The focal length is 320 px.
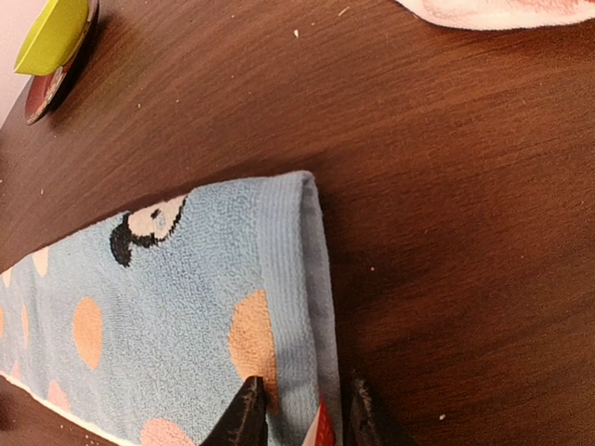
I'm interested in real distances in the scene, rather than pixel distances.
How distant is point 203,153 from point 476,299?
4.84 inches

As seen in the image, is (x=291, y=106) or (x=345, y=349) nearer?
(x=345, y=349)

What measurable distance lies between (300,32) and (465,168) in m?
0.092

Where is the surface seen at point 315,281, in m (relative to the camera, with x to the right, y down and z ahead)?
(0.004, 0.019, 0.097)

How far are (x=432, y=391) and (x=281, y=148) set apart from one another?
101 millimetres

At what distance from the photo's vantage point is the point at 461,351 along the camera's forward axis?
8.2cm

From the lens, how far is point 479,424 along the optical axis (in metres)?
0.075

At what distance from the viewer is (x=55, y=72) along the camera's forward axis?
0.831 ft

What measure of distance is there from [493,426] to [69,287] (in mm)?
230

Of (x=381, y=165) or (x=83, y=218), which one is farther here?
(x=83, y=218)

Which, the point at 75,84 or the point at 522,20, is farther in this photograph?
the point at 75,84

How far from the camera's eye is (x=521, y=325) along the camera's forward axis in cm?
7.6

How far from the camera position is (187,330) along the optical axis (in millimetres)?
113

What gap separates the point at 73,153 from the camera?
201 mm

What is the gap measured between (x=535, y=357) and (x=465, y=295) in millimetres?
32

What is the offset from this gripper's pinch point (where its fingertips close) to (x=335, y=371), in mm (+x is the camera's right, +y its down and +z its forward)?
(9, -6, 1)

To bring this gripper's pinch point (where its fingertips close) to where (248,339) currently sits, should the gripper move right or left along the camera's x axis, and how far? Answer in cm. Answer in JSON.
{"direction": "left", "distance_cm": 2.0}

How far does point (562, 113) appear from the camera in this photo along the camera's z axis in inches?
3.01

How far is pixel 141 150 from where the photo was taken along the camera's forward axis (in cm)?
15.7

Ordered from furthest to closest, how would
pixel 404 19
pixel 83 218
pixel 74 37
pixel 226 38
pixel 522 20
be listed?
pixel 74 37 > pixel 83 218 > pixel 226 38 > pixel 404 19 > pixel 522 20

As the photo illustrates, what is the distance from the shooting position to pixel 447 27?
3.83 inches

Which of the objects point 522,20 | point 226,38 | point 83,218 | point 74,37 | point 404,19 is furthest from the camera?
point 74,37

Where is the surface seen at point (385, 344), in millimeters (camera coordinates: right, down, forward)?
(26, 39, 93)

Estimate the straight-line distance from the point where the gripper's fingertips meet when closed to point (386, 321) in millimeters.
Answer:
34

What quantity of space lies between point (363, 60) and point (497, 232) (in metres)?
0.079

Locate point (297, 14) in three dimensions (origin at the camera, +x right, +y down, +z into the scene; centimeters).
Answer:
(-0.2, -9.7, 12.7)

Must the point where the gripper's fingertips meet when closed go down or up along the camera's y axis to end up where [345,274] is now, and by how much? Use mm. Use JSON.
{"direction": "up", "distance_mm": 37}
